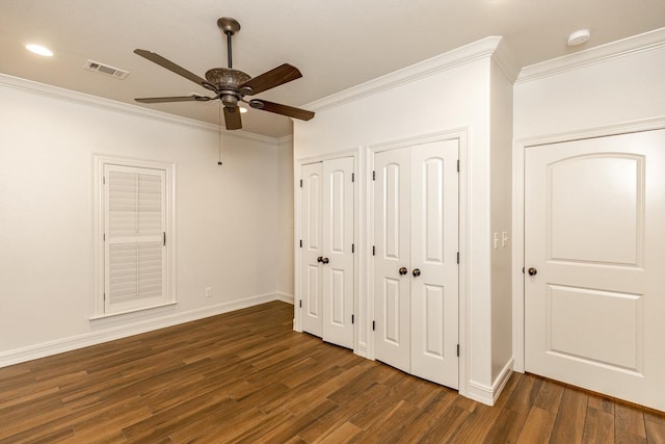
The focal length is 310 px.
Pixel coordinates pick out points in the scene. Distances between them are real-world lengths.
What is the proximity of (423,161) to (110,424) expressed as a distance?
3.06 m

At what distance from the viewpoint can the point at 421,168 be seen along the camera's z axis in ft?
8.85

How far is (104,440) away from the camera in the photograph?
1983mm

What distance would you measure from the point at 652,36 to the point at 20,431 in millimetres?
5158

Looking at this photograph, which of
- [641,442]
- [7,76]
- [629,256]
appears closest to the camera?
[641,442]

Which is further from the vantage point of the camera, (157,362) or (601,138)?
(157,362)

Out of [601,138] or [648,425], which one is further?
[601,138]

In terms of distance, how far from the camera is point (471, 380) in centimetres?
242

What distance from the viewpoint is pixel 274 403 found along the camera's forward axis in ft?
7.73

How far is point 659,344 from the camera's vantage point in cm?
226

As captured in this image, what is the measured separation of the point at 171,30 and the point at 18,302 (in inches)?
118

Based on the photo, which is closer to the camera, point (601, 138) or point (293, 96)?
point (601, 138)

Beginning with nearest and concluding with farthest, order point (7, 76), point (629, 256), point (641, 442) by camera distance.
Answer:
point (641, 442), point (629, 256), point (7, 76)

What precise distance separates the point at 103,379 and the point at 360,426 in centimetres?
230

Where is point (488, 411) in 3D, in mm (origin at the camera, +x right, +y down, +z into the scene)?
(1137, 1375, 2250)

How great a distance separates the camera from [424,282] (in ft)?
8.84

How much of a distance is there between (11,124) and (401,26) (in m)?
3.69

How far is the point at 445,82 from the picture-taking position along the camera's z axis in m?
2.56

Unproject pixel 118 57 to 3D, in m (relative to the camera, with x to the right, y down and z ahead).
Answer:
(-1.77, -1.36, 2.56)

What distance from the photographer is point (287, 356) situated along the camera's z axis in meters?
3.16

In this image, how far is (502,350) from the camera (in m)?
2.61

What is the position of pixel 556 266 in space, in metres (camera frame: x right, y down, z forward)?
(1.93, 0.39, 2.67)

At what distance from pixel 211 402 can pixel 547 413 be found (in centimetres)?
248
